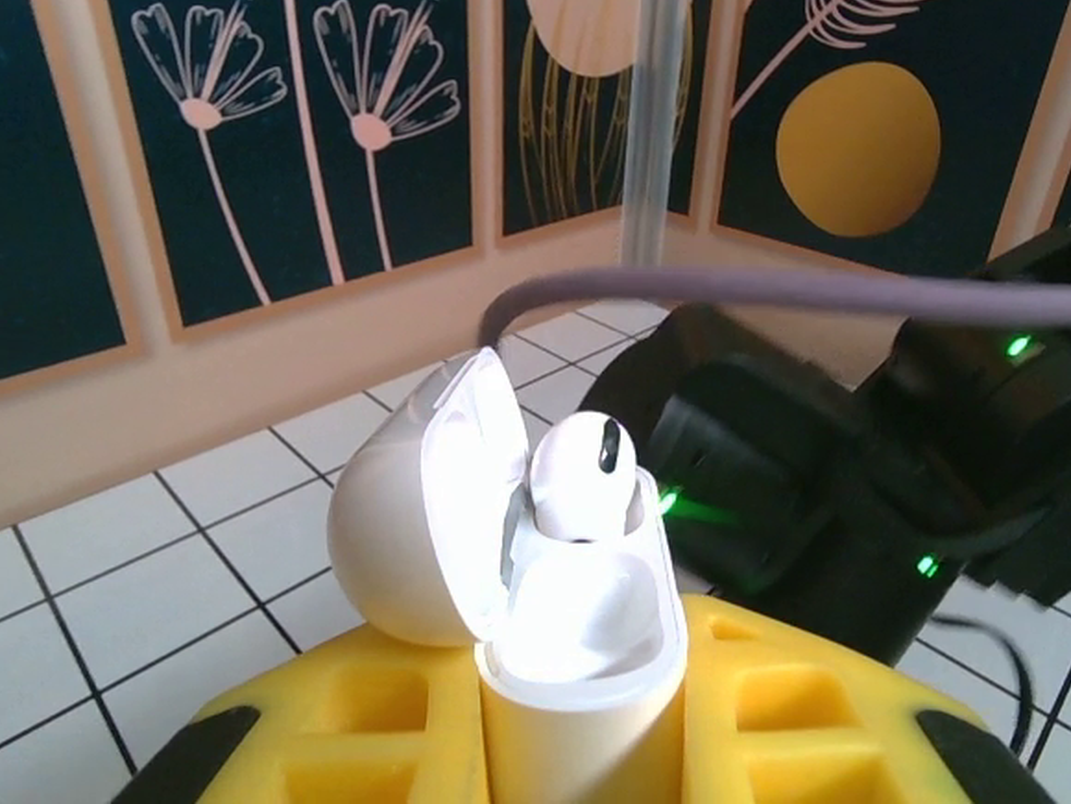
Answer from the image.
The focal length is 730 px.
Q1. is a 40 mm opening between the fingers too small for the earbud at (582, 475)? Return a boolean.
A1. false

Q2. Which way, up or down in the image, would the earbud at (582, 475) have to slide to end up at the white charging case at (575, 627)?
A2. down

